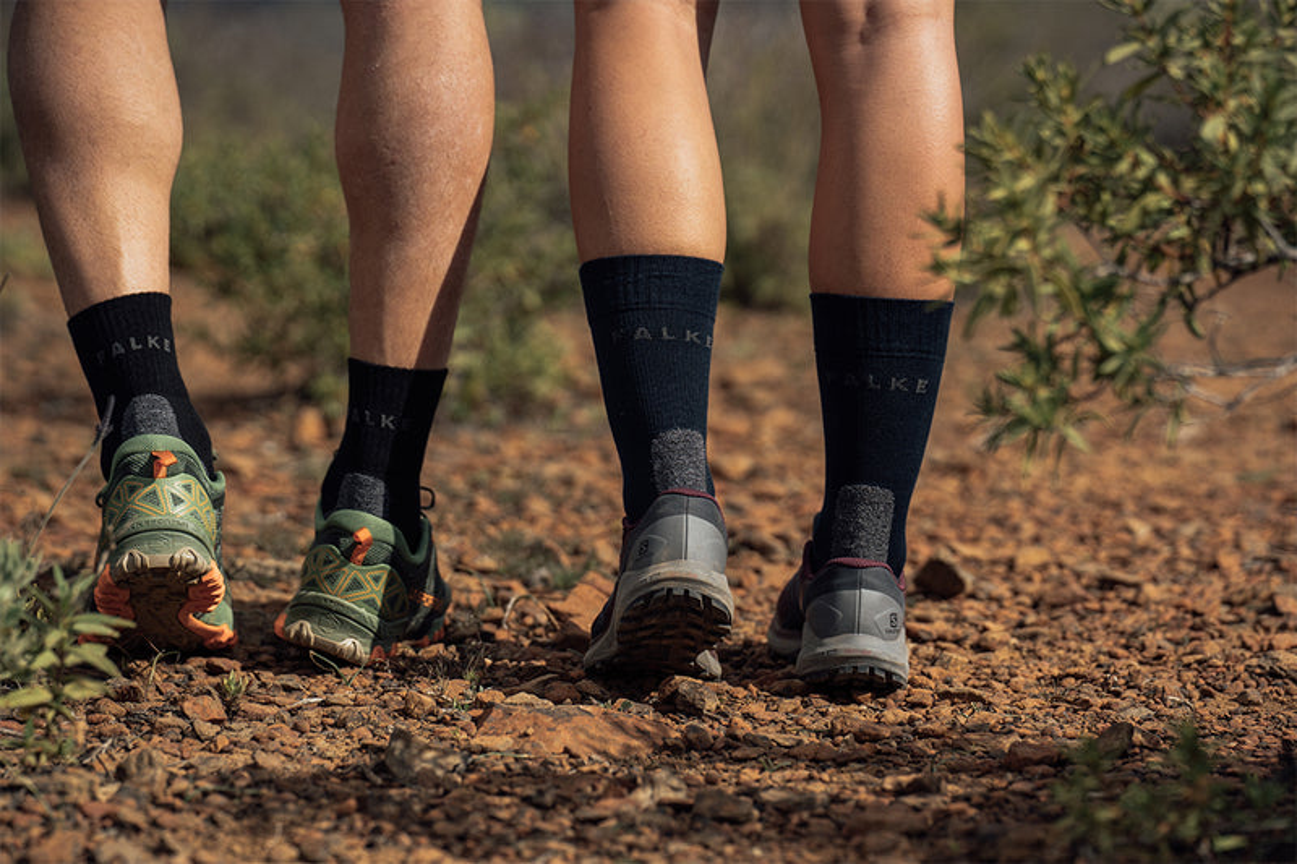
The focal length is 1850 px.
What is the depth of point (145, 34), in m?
1.311
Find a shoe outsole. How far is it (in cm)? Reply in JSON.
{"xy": [346, 644], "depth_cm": 132.2}
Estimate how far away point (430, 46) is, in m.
1.291
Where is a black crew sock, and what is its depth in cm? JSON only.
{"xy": [873, 417], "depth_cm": 127.3}
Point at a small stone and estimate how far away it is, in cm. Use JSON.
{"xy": [420, 759], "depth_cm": 112.8}
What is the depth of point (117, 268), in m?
1.292
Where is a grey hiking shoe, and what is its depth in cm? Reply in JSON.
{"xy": [667, 592], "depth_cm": 120.9}
